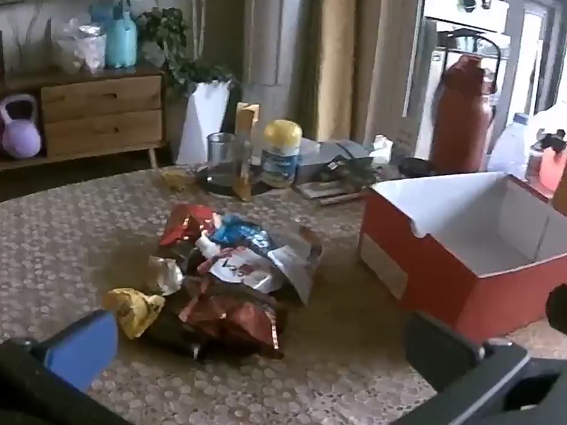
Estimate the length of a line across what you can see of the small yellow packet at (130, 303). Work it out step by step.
Physical size ≈ 5.0 cm
Edge pixels: (116, 288), (151, 324)
Size in the image = sqrt((151 - 116)^2 + (324 - 288)^2) = 50 px
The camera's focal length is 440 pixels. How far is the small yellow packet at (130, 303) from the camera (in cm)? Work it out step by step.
Distance from the camera = focal length * physical size / size in the image = 440 * 5.0 / 50 = 44.0 cm
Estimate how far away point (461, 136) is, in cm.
68.3
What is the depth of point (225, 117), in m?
2.029
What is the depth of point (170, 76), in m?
1.710
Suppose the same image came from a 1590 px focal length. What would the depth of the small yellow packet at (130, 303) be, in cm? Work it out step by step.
Distance from the camera = focal length * physical size / size in the image = 1590 * 5.0 / 50 = 159.0 cm
